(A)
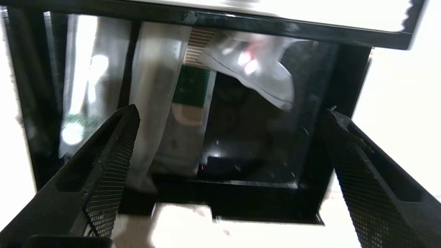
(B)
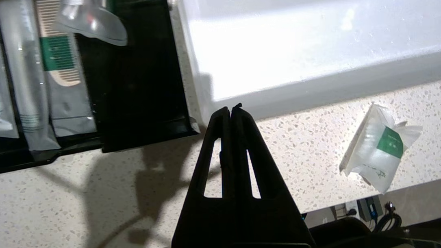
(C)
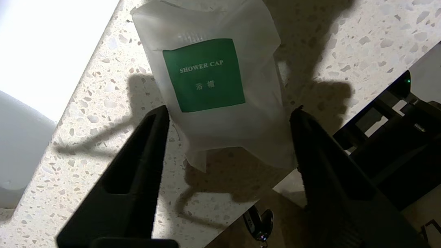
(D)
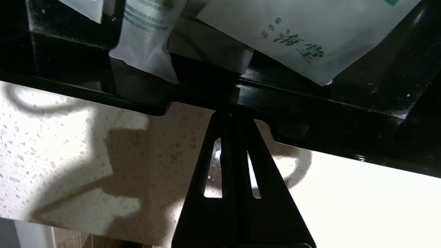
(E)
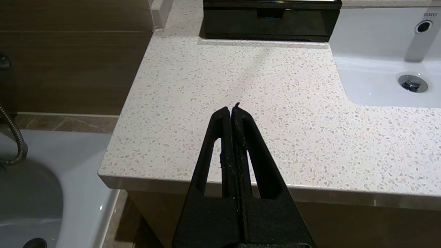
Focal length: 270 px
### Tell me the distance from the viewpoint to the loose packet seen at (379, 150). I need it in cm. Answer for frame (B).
roughly 29.5 cm

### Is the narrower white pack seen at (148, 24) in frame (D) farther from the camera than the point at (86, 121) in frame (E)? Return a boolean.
false

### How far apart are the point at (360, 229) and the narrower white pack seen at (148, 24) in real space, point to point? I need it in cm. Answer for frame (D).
roughly 19.9 cm

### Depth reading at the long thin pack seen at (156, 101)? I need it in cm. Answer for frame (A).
roughly 17.3 cm

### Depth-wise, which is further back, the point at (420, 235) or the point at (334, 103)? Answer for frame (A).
the point at (334, 103)

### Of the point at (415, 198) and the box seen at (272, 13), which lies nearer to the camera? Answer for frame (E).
the point at (415, 198)

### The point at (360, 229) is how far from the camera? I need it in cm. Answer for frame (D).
roughly 19.6 cm

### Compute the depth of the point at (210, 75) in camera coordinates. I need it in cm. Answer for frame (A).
roughly 18.3 cm

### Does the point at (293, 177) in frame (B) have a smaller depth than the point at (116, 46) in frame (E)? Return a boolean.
true

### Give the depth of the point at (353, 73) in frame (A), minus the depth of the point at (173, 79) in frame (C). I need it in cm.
5.5 cm

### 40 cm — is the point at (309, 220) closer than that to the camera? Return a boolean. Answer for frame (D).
true

